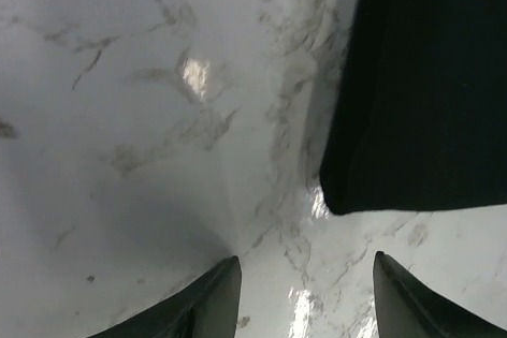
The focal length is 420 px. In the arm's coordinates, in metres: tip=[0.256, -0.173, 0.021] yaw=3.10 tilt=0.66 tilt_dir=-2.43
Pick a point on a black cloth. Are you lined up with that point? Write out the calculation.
Black cloth: pixel (494, 78)
Going straight down, the gripper lands at: (284, 247)
Offset right in the picture ≈ 0.075 m
Offset up in the picture ≈ 0.060 m
Picture right, in the arm's axes = (cos(yaw), sin(yaw)) = (cos(3.10), sin(3.10)) = (-0.999, 0.042)
Picture up, in the arm's axes = (-sin(yaw), cos(yaw)) = (-0.042, -0.999)
Move = offset right × picture right + offset up × picture up = 0.075 × (-0.999, 0.042) + 0.060 × (-0.042, -0.999) = (-0.077, -0.057) m
Target = tip + move = (0.256, -0.173) + (-0.077, -0.057) = (0.179, -0.230) m
Length of the move = √((-0.077)² + (-0.057)²) = 0.096 m
Lined up (within 0.02 m)? 0.096 ≥ 0.02, so no
